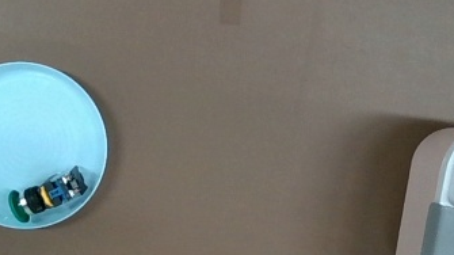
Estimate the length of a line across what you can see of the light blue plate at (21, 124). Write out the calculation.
True size: about 18.2 cm
Edges: (23, 63), (23, 228)
Size in the image = 228 - 63 = 165 px
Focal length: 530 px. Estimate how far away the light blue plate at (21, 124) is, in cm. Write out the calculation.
Depth = focal length * true size / size in the image = 530 * 18.2 / 165 = 58.5 cm
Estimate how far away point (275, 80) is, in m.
0.59
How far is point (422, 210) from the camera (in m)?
0.52
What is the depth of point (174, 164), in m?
0.60
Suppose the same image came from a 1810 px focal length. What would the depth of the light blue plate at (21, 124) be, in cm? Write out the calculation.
Depth = focal length * true size / size in the image = 1810 * 18.2 / 165 = 199.6 cm
